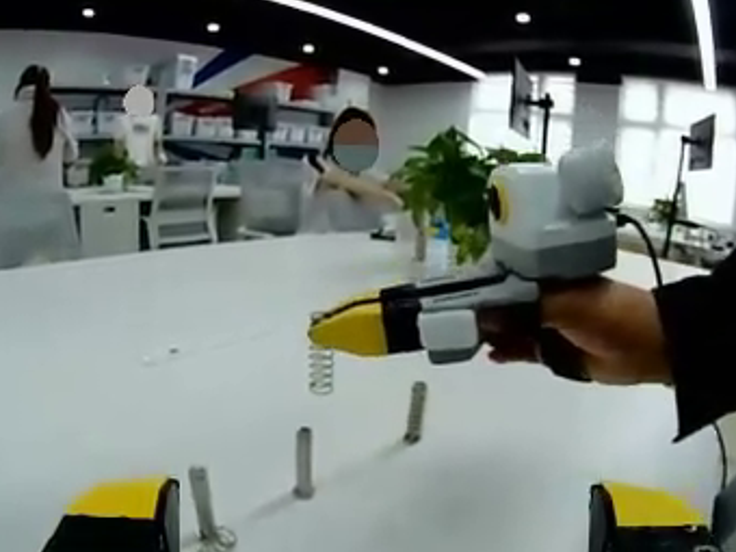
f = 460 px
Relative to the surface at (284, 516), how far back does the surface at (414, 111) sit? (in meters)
6.02
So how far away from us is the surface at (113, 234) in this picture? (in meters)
2.63
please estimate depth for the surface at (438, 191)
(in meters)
0.95
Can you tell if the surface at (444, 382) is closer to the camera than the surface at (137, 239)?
Yep.
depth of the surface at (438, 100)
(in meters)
6.09
